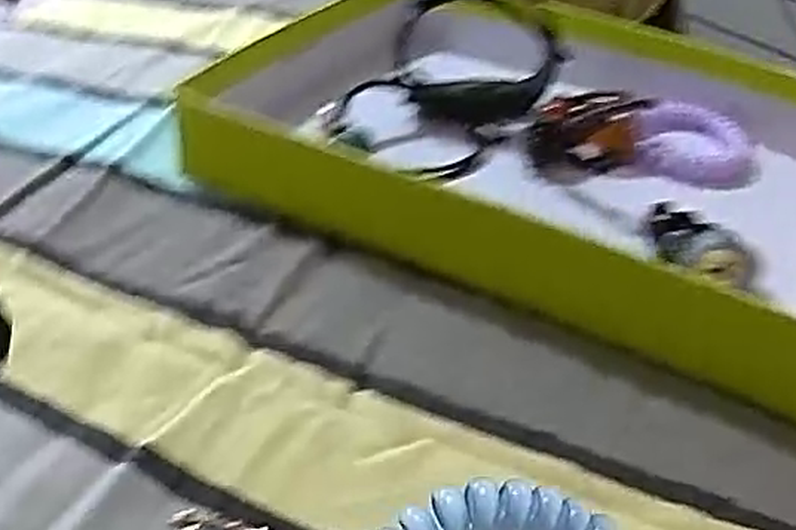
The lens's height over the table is 16.5 centimeters.
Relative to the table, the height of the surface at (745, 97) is 1.8 centimeters.
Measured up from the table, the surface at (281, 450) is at 0.0 centimeters.
